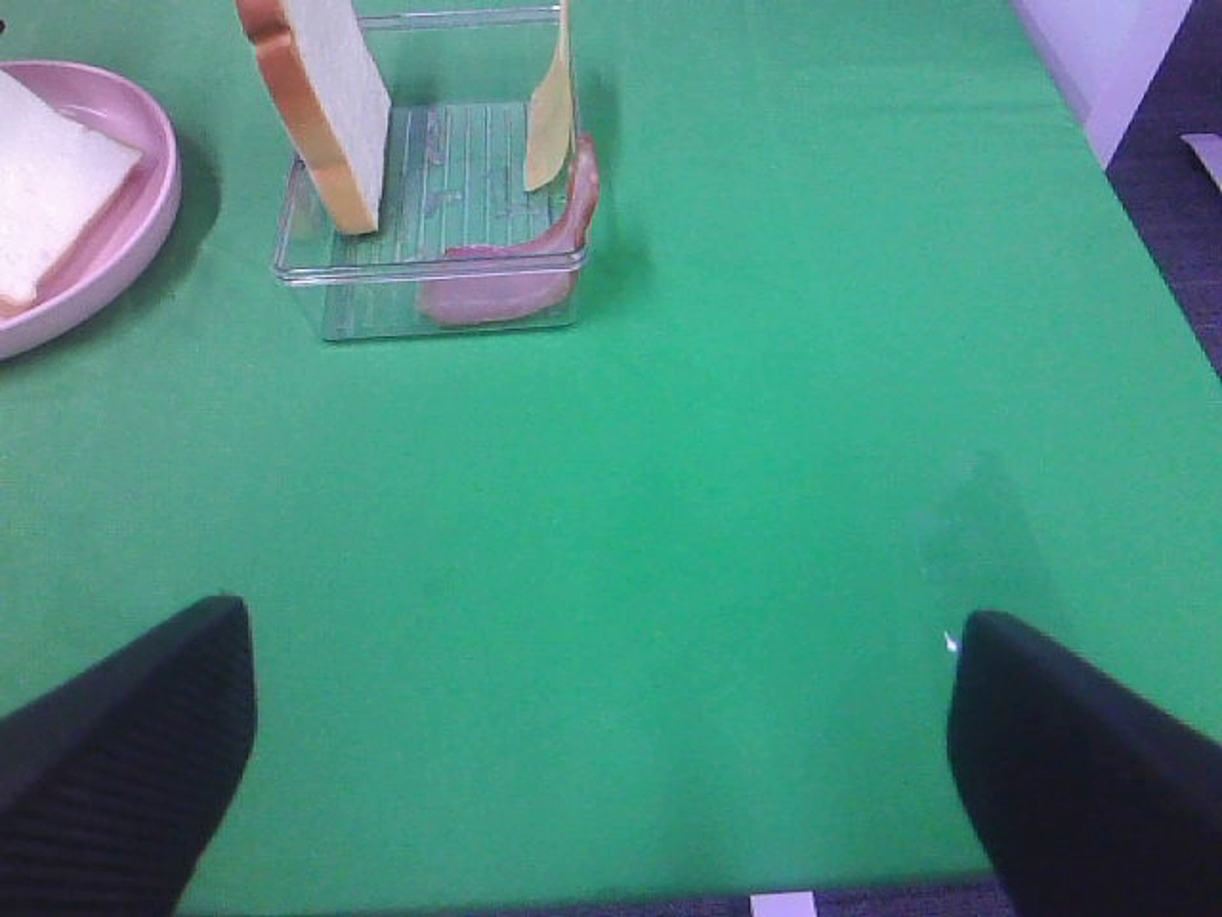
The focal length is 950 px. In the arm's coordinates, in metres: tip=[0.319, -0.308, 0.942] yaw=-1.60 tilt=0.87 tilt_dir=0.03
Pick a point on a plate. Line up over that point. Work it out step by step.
Plate: pixel (128, 230)
Spot straight below the gripper: (642, 846)
Offset right in the image ≈ -0.246 m
Offset up in the image ≈ 0.284 m
Image right, in the arm's axes = (cos(yaw), sin(yaw)) = (cos(-1.60), sin(-1.60)) = (-0.029, -1.000)
Image up, in the arm's axes = (-sin(yaw), cos(yaw)) = (1.000, -0.029)
Move = offset right × image right + offset up × image up = -0.246 × (-0.029, -1.000) + 0.284 × (1.000, -0.029) = (0.291, 0.238) m
New position = tip + move = (0.319, -0.308) + (0.291, 0.238) = (0.610, -0.070) m
Distance to move = √(0.291² + 0.238²) = 0.376 m
Already lined up (within 0.02 m)? 0.376 ≥ 0.02, so no
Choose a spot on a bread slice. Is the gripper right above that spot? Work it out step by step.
Bread slice: pixel (319, 71)
Spot straight below the gripper: (642, 846)
Offset right in the image ≈ -0.131 m
Offset up in the image ≈ 0.305 m
Image right, in the arm's axes = (cos(yaw), sin(yaw)) = (cos(-1.60), sin(-1.60)) = (-0.029, -1.000)
Image up, in the arm's axes = (-sin(yaw), cos(yaw)) = (1.000, -0.029)
Move = offset right × image right + offset up × image up = -0.131 × (-0.029, -1.000) + 0.305 × (1.000, -0.029) = (0.309, 0.122) m
New position = tip + move = (0.319, -0.308) + (0.309, 0.122) = (0.628, -0.186) m
Distance to move = √(0.309² + 0.122²) = 0.332 m
Lined up (within 0.02 m)? 0.332 ≥ 0.02, so no
